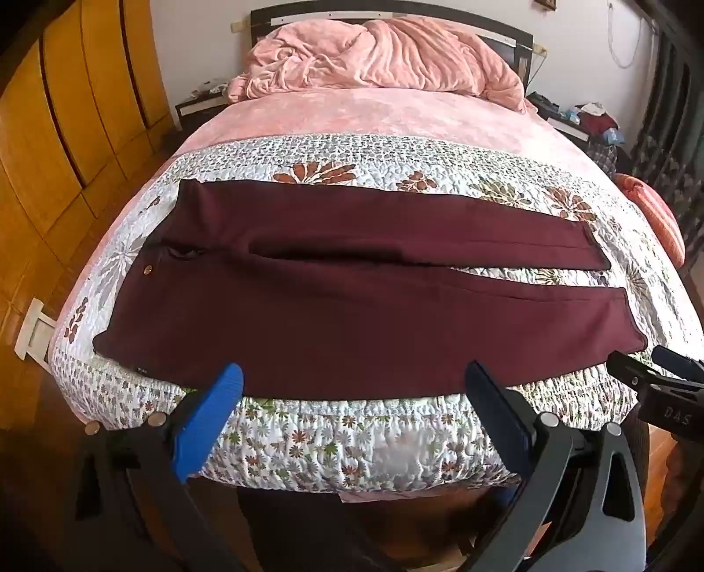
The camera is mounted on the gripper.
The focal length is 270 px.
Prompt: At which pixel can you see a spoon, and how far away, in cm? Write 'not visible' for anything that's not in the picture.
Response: not visible

Prompt: From where this photo was taken, how far away is pixel column 337, row 172 (cm)?
Response: Looks like 50.5cm.

Prompt: Depth reading at the pink sheet seen at column 374, row 115 (cm)? Write 'not visible' for anything that's not in the picture.
Response: 74.0cm.

Prompt: Is there a crumpled pink blanket in this image?
Response: Yes.

Prompt: Order pixel column 344, row 130 and pixel column 467, row 240 by distance to the camera: which is closest?
Response: That would be pixel column 467, row 240.

Prompt: Give the pixel coordinates of a floral quilt. Write 'not visible' for anything that's not in the picture.
Response: column 352, row 436

